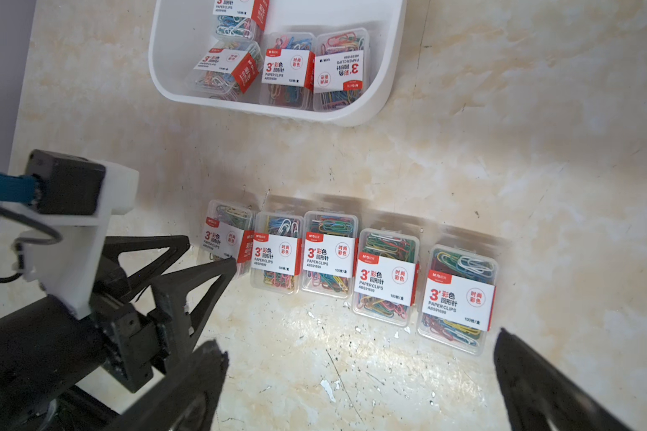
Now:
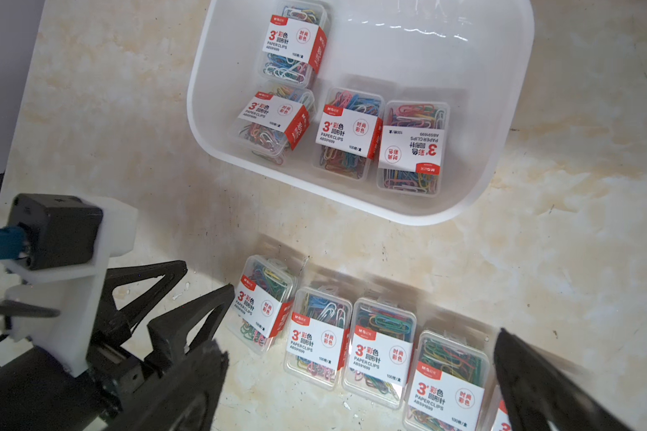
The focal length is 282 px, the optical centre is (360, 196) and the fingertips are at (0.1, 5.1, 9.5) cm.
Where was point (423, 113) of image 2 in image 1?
[348, 41]
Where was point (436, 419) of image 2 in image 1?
[378, 298]
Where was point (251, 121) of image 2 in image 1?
[204, 70]
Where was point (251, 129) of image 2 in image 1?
[205, 77]
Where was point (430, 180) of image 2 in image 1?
[357, 95]
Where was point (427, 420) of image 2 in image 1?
[373, 305]
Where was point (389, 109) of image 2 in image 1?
[320, 45]
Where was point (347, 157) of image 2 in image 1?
[289, 91]
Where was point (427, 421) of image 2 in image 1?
[374, 306]
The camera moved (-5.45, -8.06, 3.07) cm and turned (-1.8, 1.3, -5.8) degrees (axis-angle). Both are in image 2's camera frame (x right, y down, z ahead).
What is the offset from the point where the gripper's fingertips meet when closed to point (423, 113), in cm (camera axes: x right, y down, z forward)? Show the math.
In image 1: (348, 41)
Lens distortion: small, but non-square pixels can throw off triangulation
Depth by eye ≈ 22.7 cm
Right of the camera ≈ 5.1 cm
Down from the camera ≈ -6.3 cm
Offset = (right, down, depth) - fingertips = (5.1, -6.3, 22.7) - (0.1, 5.1, 9.5) = (5.0, -11.4, 13.2) cm
If I closed now, would that point be between the fingertips? no
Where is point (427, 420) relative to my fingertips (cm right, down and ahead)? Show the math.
In image 1: (373, 305)
Lens distortion: small
Without the rotation = (373, 305) rotated by (1.8, -1.3, 5.8) degrees = (356, 295)
Disparity in y = 295 - 420 = -125 px
Pixels from centre = 295 - 196 = 99 px
Depth = (focal length × move down - pixels from centre × move ahead) / disparity = (282 × (-8.06) - 99 × 3.07) / (-125) = (-2272.92 - 303.93) / (-125) = -2576.85 / (-125) = 20.6 cm
Right of the camera ≈ 4.9 cm
Down from the camera ≈ 15.3 cm
Offset = (right, down, depth) - fingertips = (4.9, 15.3, 20.6) - (0.1, 5.1, 9.5) = (4.8, 10.2, 11.1) cm
If I closed now, would that point be between the fingertips? no
